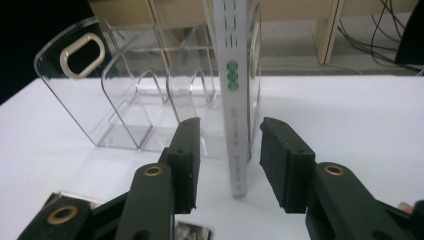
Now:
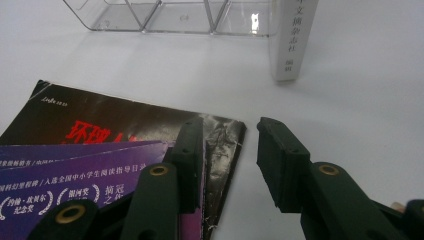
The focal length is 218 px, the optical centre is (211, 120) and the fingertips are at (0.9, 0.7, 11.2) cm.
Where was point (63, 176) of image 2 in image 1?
out of view
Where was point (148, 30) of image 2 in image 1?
[143, 149]
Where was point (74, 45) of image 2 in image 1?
[83, 158]
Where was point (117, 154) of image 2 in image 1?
out of view
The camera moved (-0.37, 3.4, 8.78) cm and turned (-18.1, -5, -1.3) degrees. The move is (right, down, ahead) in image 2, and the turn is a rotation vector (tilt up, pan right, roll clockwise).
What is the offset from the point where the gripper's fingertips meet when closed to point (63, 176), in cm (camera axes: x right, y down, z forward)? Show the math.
In image 1: out of view, so can't triangulate
Depth ≈ 13.9 cm
Right of the camera ≈ -9.6 cm
Down from the camera ≈ 3.6 cm
Offset = (right, down, depth) − fingertips = (-9.6, 3.6, 13.9) − (0.9, 0.7, 11.2) = (-10.5, 2.9, 2.7) cm
If I closed now, would that point be between the fingertips? no
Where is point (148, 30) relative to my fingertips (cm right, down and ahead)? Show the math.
In image 1: (143, 149)
Lens distortion: small
Without the rotation = (143, 149) rotated by (18.1, 5, 1.3) degrees = (163, 78)
Disparity in y = 78 − 30 = 48 px
Pixels from centre = 78 − 120 = -42 px
Depth = (focal length × move down − pixels from centre × move ahead) / disparity = (218 × 3.4 − (-42) × 8.78) / 48 = (741.2 − (-368.76)) / 48 = 1109.96 / 48 = 23.1 cm
Right of the camera = (x − centre x) × depth / focal length = (148 − 211) × 23.1 / 218 = -6.7 cm
Down from the camera = (y − centre y) × depth / focal length = (30 − 120) × 23.1 / 218 = -9.5 cm
Offset = (right, down, depth) − fingertips = (-6.7, -9.5, 23.1) − (0.9, 0.7, 11.2) = (-7.6, -10.2, 11.9) cm
If I closed now, would that point be between the fingertips? no
